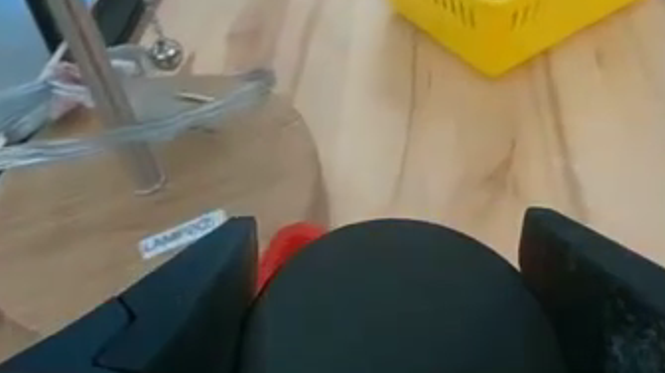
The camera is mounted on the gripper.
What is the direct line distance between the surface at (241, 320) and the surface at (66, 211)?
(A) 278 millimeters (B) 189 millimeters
B
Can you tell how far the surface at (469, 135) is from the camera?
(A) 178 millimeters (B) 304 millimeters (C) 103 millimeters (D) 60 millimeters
B
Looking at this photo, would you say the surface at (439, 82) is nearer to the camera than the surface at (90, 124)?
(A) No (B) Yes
A
